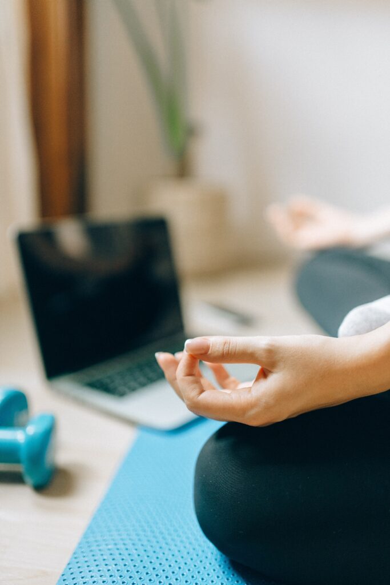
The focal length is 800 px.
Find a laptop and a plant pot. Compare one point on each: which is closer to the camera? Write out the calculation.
Laptop: at (105, 313), depth ≈ 107.3 cm
Plant pot: at (193, 222), depth ≈ 176.3 cm
Compare the depths: 107.3 < 176.3
Closer: laptop
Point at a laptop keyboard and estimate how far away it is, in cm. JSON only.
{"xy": [128, 377], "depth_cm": 103.1}
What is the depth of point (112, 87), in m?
1.84
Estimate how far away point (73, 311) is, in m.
1.03
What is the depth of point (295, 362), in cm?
69.8
